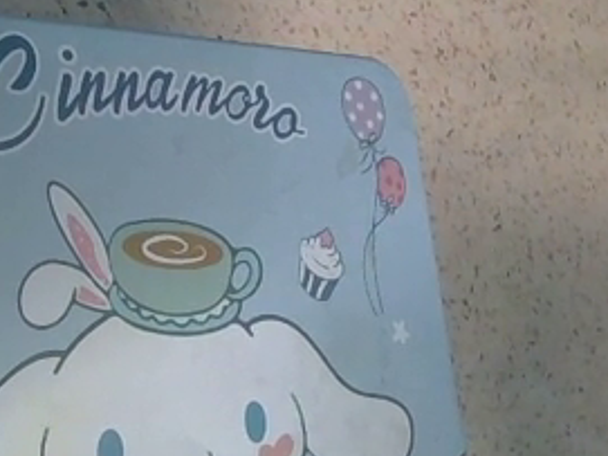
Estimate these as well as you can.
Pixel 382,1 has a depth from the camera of 36cm.
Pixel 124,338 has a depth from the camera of 17cm.
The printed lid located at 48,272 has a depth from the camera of 16cm.
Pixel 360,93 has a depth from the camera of 22cm.
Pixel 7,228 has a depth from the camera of 15cm.
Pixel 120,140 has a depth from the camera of 17cm.
